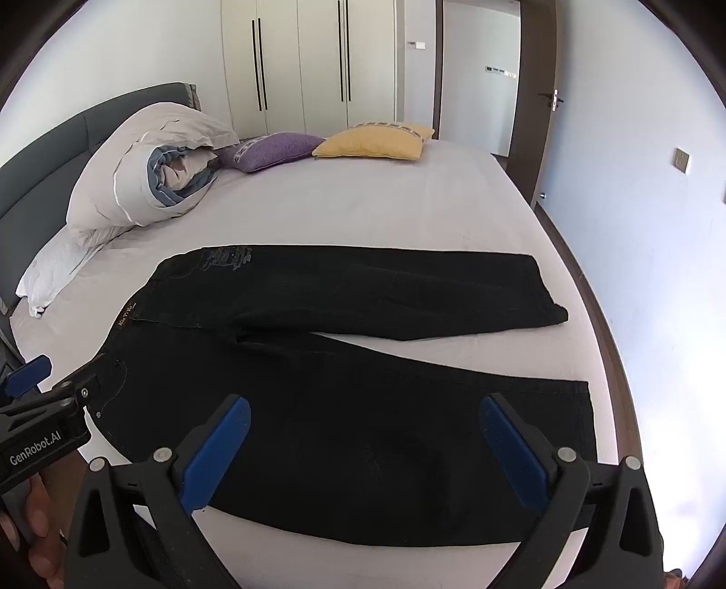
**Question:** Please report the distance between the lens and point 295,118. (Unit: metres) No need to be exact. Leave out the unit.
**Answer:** 2.20

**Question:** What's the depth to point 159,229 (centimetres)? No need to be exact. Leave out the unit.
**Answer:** 66

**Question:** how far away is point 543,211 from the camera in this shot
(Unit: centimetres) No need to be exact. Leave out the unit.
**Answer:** 189

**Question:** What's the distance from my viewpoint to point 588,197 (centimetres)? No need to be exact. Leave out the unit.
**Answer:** 120

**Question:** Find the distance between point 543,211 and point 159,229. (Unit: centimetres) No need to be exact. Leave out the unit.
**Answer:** 255

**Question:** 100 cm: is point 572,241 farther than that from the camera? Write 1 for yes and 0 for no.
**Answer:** 1

